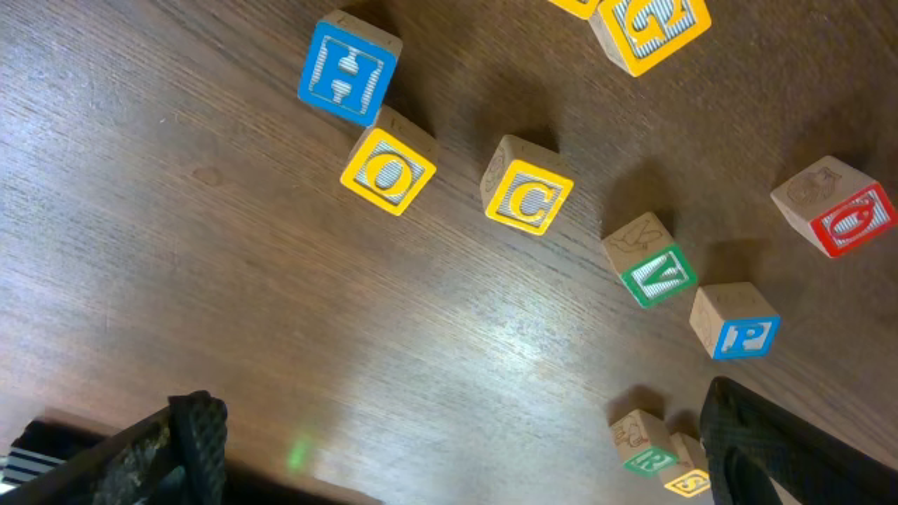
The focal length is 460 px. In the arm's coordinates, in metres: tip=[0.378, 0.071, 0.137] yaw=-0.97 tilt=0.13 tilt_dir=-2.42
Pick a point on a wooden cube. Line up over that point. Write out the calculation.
Wooden cube: pixel (525, 190)
Where the gripper would land: (445, 154)
Gap right in the image: about 0.035 m
Gap up in the image: about -0.004 m
Image right, in the arm's axes = (cos(yaw), sin(yaw)) = (cos(-0.97), sin(-0.97)) = (0.565, -0.825)
Image up, in the arm's axes = (-sin(yaw), cos(yaw)) = (0.825, 0.565)
Move = gap right * image right + gap up * image up = 0.035 * (0.565, -0.825) + (-0.004) * (0.825, 0.565) = (0.016, -0.031) m
New position = tip + move = (0.378, 0.071) + (0.016, -0.031) = (0.394, 0.040) m
Length of the move = sqrt(0.016^2 + (-0.031)^2) = 0.035 m
Lined up to begin with (within 0.02 m)? 0.035 >= 0.02, so no
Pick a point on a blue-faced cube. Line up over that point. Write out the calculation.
Blue-faced cube: pixel (734, 320)
Where the gripper would land: (445, 154)
Gap right in the image: about 0.155 m
Gap up in the image: about -0.080 m
Image right, in the arm's axes = (cos(yaw), sin(yaw)) = (cos(-0.97), sin(-0.97)) = (0.565, -0.825)
Image up, in the arm's axes = (-sin(yaw), cos(yaw)) = (0.825, 0.565)
Move = gap right * image right + gap up * image up = 0.155 * (0.565, -0.825) + (-0.080) * (0.825, 0.565) = (0.022, -0.173) m
New position = tip + move = (0.378, 0.071) + (0.022, -0.173) = (0.400, -0.102) m
Length of the move = sqrt(0.022^2 + (-0.173)^2) = 0.174 m
Lined up to begin with (within 0.02 m)? 0.174 >= 0.02, so no
